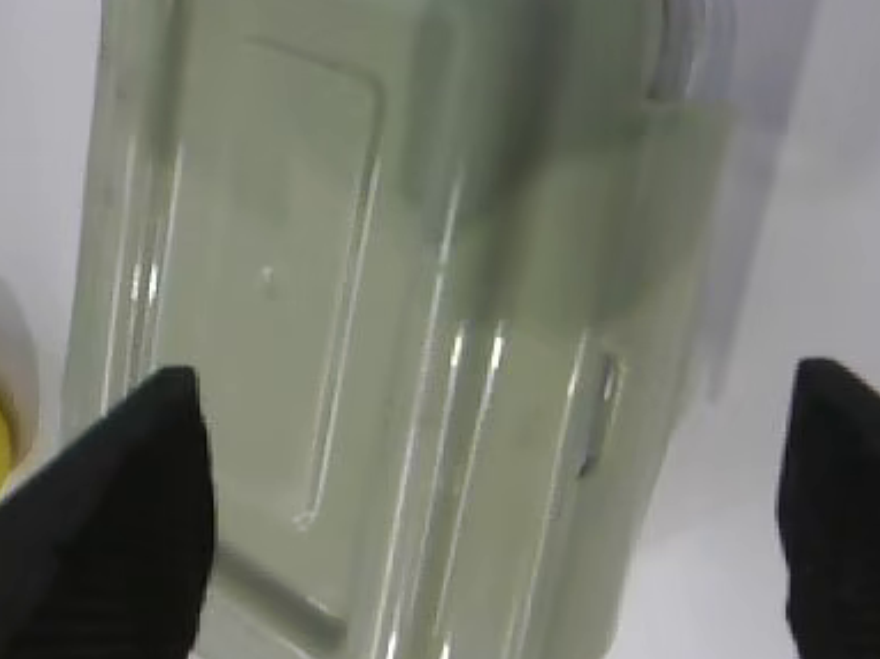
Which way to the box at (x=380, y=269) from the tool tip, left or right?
Left.
